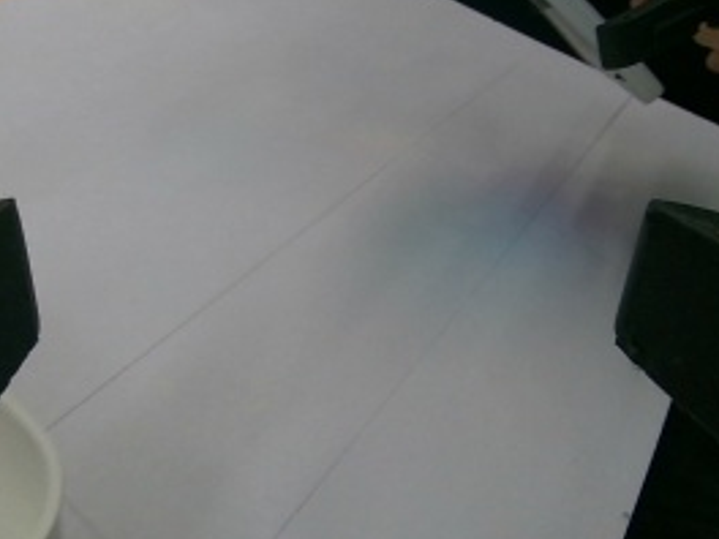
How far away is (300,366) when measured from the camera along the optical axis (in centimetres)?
26.9

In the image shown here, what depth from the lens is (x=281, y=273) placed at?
0.303m

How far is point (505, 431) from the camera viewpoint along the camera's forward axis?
0.911 feet

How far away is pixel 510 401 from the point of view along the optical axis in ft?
0.953

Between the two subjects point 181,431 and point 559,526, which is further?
point 559,526

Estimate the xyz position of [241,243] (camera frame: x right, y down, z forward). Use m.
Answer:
(-0.063, -0.014, 0.309)

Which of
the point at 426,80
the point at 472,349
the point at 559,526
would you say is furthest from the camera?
the point at 426,80

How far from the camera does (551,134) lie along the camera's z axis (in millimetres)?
471

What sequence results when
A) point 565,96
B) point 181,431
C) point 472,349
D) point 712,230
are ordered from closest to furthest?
point 712,230 → point 181,431 → point 472,349 → point 565,96

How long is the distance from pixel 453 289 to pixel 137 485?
19.0 centimetres

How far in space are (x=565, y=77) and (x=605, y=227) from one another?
0.198 meters

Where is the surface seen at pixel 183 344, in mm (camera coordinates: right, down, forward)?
(-79, 34, 259)

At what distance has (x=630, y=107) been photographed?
539 mm

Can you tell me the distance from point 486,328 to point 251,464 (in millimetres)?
145

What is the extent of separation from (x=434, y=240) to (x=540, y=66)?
0.279 meters

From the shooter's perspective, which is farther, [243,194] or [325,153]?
[325,153]

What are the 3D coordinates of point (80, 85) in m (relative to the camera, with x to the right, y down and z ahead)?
(-0.180, -0.119, 0.361)

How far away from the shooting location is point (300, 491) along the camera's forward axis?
0.230 m

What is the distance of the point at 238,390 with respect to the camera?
0.252 metres

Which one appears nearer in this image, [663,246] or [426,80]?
[663,246]

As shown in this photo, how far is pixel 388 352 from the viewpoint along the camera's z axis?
28.9cm

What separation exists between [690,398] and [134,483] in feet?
0.632

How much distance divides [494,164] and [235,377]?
0.825 feet
